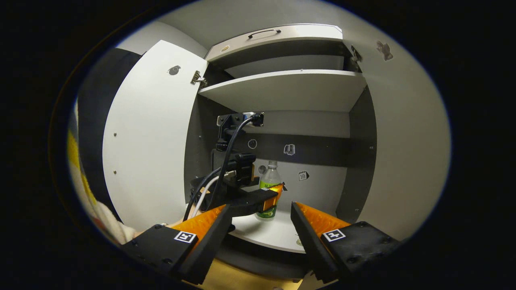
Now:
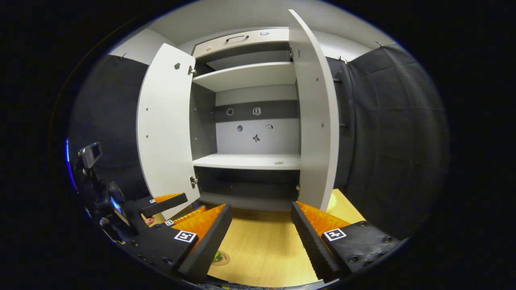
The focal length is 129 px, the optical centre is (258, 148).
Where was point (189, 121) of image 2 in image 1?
[186, 154]
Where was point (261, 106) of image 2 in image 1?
[296, 143]
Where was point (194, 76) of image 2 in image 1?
[202, 87]
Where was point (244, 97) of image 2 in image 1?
[274, 124]
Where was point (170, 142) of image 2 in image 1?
[152, 183]
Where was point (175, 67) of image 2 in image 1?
[172, 72]
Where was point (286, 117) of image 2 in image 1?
[330, 163]
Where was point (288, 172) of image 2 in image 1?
hidden
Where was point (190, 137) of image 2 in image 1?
[185, 176]
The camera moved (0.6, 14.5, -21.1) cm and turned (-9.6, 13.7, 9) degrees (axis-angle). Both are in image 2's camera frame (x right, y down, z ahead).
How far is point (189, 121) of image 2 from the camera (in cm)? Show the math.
Match in image 1: (186, 154)
Lens distortion: too large to triangulate
Depth ~ 51.1 cm
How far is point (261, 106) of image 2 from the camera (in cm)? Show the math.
Match in image 1: (296, 143)
Lens distortion: too large to triangulate
Depth ~ 66.9 cm
